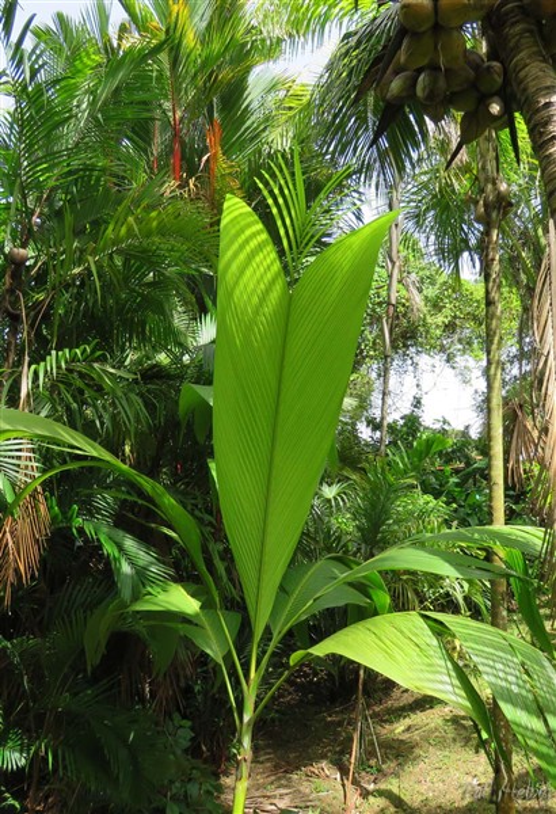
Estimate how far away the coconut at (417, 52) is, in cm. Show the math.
Edges: (417, 33), (417, 69)
Actual size ≈ 10.8 cm
Size in pixels = 69 - 33 = 36 px
Focal length ≈ 730 px
Depth = focal length · actual size / size in pixels = 730 · 10.8 / 36 = 219.0 cm
